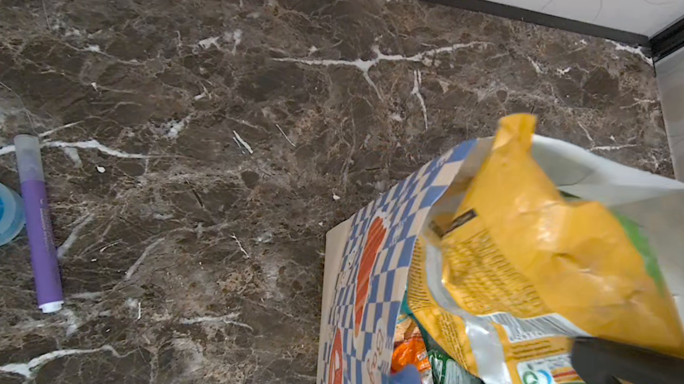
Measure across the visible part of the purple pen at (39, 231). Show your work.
Real span ≈ 13.6 cm
Endpoints: (24, 135), (52, 312)
Span in the image = √((52 - 24)² + (312 - 135)²) = 179 px
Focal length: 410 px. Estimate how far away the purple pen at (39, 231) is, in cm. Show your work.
Distance = focal length · real span / span in the image = 410 · 13.6 / 179 = 31.2 cm
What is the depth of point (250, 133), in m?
0.411
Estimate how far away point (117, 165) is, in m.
0.363
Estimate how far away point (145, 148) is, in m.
0.374
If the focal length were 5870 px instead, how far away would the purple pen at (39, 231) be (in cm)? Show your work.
Distance = focal length · real span / span in the image = 5870 · 13.6 / 179 = 446.0 cm
